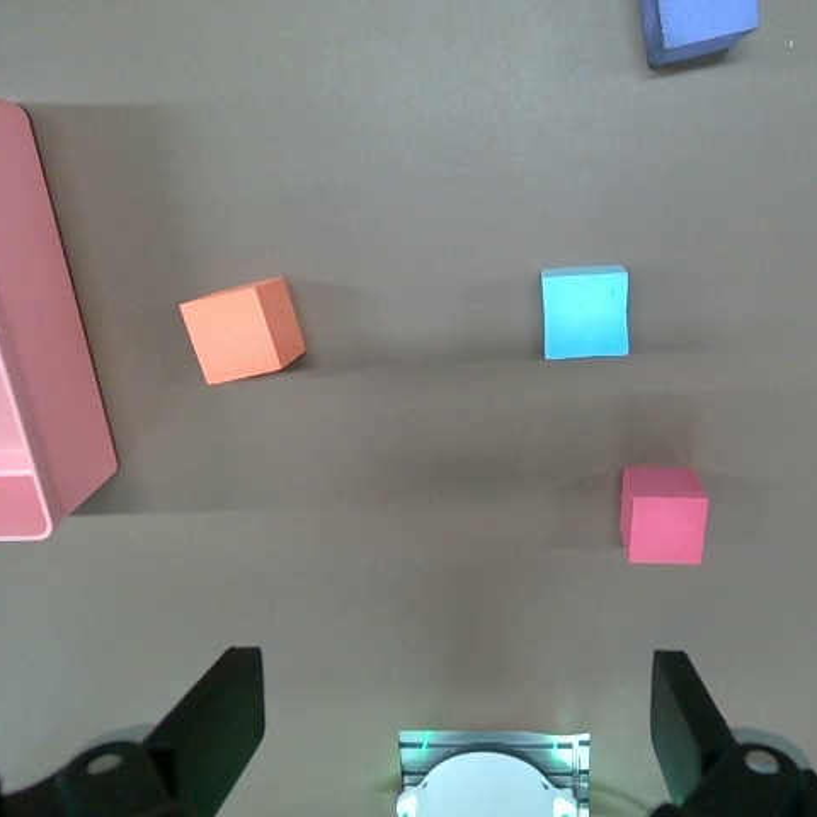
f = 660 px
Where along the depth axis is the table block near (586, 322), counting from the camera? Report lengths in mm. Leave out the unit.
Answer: 465
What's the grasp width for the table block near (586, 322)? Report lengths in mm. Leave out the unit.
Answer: 58
